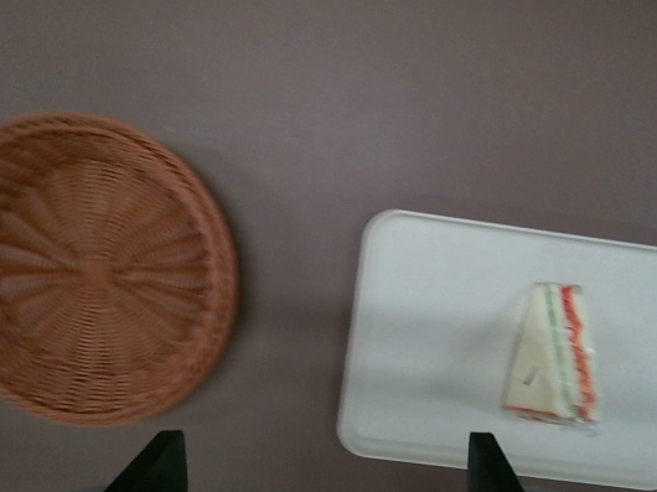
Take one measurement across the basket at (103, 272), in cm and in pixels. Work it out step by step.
Actual size ≈ 28.5 cm
Edge pixels: (102, 118), (102, 424)
Apparent size = 424 - 118 = 306 px
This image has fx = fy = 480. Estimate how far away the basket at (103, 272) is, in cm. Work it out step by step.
Depth = focal length · actual size / apparent size = 480 · 28.5 / 306 = 44.7 cm
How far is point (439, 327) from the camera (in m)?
0.51
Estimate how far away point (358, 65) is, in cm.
46.8
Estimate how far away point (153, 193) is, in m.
0.47
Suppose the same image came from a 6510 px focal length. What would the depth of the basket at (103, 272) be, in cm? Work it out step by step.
Depth = focal length · actual size / apparent size = 6510 · 28.5 / 306 = 606.3 cm
